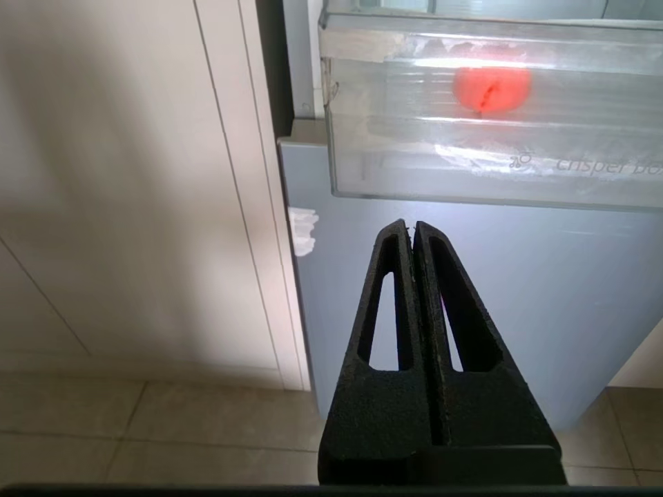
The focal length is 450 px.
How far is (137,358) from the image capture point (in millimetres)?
1122

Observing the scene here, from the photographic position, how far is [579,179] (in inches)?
13.49

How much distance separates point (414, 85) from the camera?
0.31 m

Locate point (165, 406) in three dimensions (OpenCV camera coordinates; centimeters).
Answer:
(-40.9, 39.3, 114.6)

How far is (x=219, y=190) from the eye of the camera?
0.72 metres

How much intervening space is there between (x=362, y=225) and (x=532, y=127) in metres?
0.32

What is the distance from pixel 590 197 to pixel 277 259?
0.56m

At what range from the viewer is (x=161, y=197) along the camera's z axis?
74.0 centimetres

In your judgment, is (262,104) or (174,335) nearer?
(262,104)

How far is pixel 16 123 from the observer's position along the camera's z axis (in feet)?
2.21

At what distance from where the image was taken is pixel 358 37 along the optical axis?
28.9 cm

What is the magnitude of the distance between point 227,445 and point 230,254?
1.715ft

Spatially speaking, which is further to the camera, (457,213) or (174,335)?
(174,335)

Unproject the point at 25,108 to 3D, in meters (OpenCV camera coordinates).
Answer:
(-0.419, -0.193, 0.653)

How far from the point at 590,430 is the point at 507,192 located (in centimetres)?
96.9

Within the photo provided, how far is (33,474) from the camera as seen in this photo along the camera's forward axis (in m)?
1.03

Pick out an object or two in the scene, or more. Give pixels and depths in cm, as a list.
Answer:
- tangerine (492, 88): 30.8 cm

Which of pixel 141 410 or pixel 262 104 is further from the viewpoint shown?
pixel 141 410
